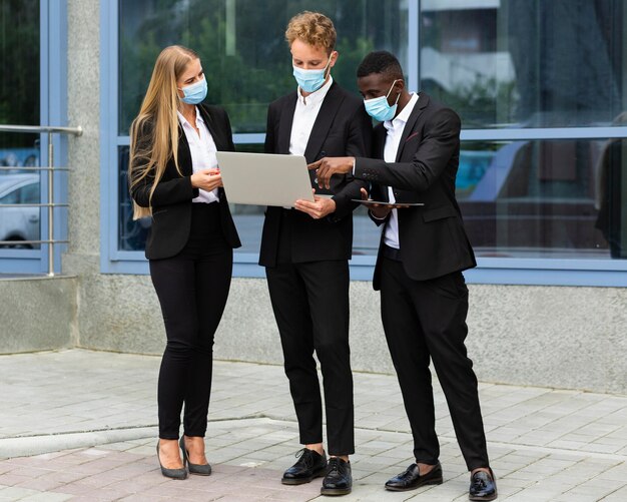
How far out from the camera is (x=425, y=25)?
8211mm

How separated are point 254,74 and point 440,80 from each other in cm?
154

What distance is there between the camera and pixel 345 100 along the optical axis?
5156 mm

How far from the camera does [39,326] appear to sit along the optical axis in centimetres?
909

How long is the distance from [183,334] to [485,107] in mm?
3490

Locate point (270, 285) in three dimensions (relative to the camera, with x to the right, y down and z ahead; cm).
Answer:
(-19, 16, 533)

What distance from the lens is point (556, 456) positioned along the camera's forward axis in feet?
18.9

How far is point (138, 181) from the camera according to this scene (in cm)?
530

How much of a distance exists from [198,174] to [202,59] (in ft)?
13.6

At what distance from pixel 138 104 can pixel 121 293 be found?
1.50m

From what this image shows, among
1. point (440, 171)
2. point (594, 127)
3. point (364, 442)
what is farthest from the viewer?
point (594, 127)

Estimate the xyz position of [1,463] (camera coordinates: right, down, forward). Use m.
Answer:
(-1.51, 1.02, 5.65)

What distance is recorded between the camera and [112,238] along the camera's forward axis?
30.4 feet

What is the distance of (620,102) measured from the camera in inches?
298

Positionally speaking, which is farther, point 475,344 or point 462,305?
point 475,344

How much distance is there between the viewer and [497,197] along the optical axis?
7992 mm

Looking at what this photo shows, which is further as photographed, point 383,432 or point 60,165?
point 60,165

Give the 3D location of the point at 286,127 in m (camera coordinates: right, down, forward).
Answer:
(-0.12, -0.55, 5.24)

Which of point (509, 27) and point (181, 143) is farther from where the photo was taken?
point (509, 27)

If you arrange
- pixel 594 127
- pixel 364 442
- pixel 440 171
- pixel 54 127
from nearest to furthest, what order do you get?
1. pixel 440 171
2. pixel 364 442
3. pixel 594 127
4. pixel 54 127

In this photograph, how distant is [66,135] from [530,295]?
13.3 feet

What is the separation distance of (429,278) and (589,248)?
298 cm

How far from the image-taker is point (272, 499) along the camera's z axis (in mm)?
4988
